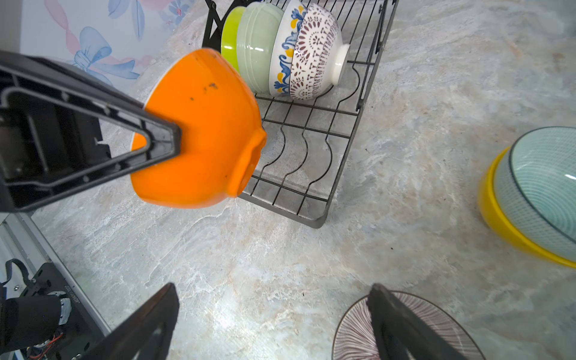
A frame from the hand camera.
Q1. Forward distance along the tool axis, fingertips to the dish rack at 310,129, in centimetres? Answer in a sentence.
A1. The approach-axis offset between the TCP and the dish rack at 310,129 is 26.1 centimetres.

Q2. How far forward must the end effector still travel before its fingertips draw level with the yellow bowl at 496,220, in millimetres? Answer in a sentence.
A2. In the gripper's forward direction, the gap from the tips to the yellow bowl at 496,220 measures 89 millimetres.

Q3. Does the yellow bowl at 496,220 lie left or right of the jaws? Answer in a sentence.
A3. With respect to the fingers, the yellow bowl at 496,220 is located on the right.

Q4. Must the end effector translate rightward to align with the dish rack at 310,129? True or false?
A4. true

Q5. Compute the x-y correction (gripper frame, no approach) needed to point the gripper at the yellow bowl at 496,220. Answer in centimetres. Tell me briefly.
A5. You'd move 20.2 centimetres right and 2.6 centimetres down.

